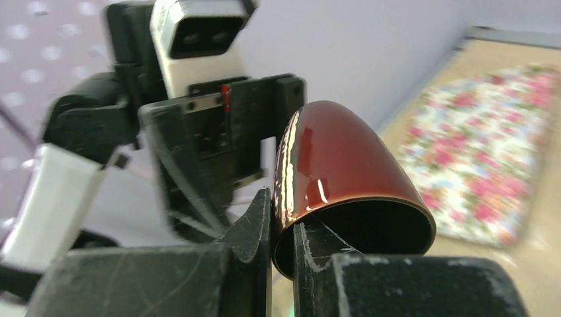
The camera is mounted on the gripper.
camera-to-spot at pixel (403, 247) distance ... 13.0 centimetres.
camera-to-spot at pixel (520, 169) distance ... 38.3 centimetres.
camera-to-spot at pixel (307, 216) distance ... 9.9 centimetres.
